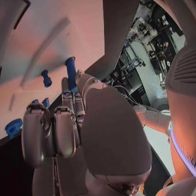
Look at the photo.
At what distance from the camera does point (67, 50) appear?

roughly 0.099m

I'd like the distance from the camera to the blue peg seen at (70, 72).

roughly 0.118m

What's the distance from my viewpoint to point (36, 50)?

roughly 0.058m

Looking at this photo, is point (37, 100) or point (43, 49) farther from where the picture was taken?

point (37, 100)

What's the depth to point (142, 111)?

roughly 0.433m

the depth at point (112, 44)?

roughly 0.194m

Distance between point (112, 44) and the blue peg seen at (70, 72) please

roughly 0.153m

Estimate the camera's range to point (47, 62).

roughly 0.083m

